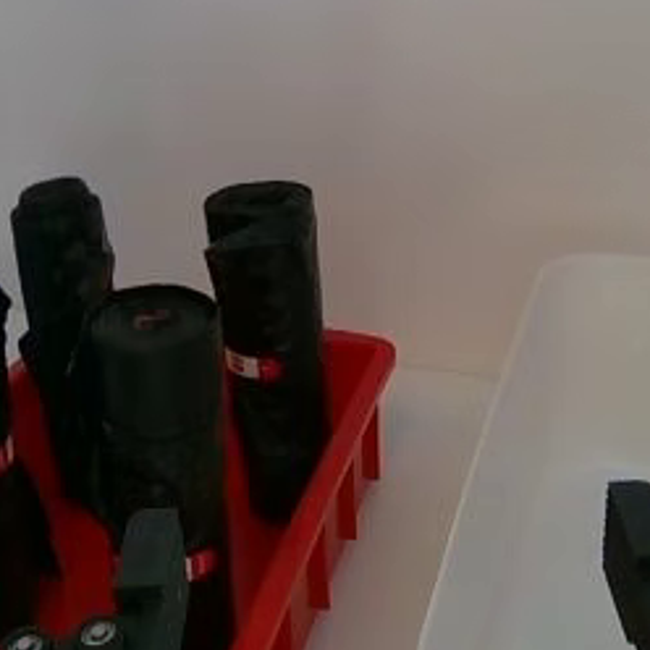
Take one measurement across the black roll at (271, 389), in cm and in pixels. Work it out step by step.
Real size: about 15.7 cm
Endpoints: (257, 185), (281, 519)
Size in the image = sqrt((281 - 257)^2 + (519 - 185)^2) = 335 px
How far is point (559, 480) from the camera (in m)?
0.504
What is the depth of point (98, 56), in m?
0.609
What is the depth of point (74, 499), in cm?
49.8
